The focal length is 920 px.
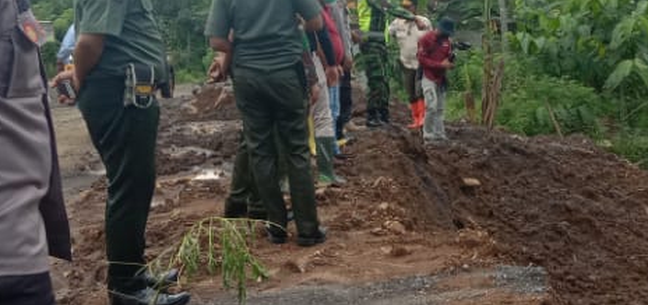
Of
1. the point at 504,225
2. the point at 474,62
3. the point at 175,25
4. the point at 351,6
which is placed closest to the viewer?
the point at 504,225

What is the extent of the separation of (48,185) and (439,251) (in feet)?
10.6

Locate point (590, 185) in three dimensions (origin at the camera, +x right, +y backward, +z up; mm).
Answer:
(2603, -8815, -326)

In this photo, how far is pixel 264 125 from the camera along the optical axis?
5.07 m

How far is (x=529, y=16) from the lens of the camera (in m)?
14.0

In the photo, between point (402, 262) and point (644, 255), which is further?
point (644, 255)

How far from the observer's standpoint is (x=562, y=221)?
7233mm

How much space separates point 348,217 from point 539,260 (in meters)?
1.46

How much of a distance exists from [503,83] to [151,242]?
806cm

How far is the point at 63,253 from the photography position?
7.56 feet

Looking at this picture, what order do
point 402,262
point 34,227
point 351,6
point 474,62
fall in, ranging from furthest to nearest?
point 474,62 → point 351,6 → point 402,262 → point 34,227

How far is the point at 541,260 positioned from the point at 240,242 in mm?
3062

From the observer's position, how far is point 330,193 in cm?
637

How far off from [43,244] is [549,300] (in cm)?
246

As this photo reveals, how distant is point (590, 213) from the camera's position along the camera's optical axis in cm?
765

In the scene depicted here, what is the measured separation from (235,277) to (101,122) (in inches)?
33.6

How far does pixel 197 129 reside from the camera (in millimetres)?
12010

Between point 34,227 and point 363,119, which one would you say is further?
point 363,119

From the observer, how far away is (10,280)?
74.8 inches

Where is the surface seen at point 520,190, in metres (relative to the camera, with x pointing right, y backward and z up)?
(1.76, -8.14, -0.35)

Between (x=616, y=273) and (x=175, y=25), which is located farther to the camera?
(x=175, y=25)

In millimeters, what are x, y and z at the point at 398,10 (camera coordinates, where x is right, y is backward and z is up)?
(813, -9884, 1538)

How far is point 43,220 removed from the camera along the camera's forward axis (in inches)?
89.0
